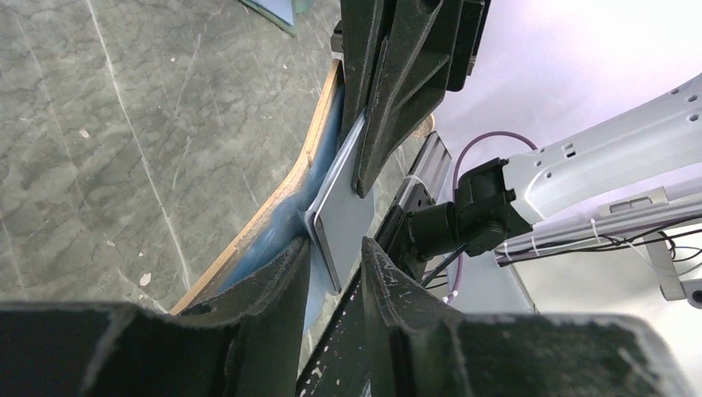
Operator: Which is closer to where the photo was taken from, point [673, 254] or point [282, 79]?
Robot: The nearer one is point [282, 79].
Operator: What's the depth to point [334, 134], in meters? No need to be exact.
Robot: It's roughly 0.15 m from the lens.
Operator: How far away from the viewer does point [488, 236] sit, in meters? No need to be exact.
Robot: Looks like 0.39 m.
